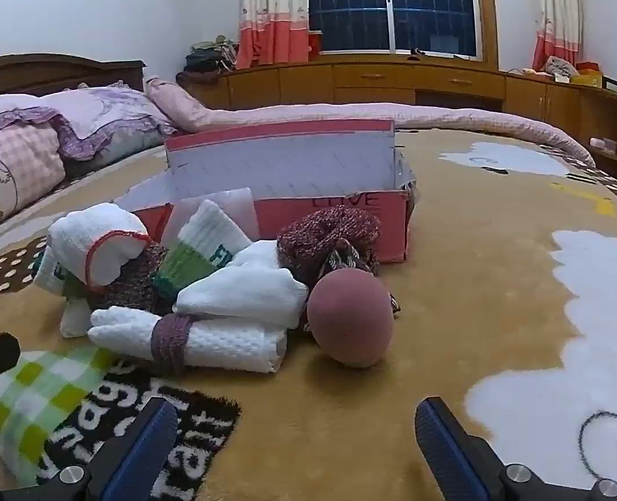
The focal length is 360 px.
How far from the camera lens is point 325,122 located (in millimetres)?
365

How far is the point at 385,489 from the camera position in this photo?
0.103 meters

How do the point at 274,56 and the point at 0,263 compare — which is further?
the point at 274,56

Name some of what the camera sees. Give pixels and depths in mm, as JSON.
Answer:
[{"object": "open red box", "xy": [395, 231], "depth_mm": 238}, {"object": "dusty pink ball", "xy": [350, 320], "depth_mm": 143}, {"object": "blanket", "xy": [355, 495], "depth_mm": 102}]

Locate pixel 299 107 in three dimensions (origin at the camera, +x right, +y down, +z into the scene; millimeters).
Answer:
(-31, -562, 1306)

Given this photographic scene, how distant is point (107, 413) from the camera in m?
0.141

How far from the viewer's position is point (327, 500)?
0.330ft

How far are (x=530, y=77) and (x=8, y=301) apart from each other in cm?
254.0

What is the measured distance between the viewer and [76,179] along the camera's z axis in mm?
891

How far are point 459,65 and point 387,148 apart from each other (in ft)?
7.025

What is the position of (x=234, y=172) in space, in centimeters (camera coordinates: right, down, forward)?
(-8.6, -9.4, 40.8)

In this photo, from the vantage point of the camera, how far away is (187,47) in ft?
7.911

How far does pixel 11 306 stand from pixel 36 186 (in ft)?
2.288

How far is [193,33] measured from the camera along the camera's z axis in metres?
2.450

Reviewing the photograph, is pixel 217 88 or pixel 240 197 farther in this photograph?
pixel 217 88

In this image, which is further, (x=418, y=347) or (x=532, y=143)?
(x=532, y=143)

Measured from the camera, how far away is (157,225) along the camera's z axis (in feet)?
0.864

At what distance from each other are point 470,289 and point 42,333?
30.7 centimetres
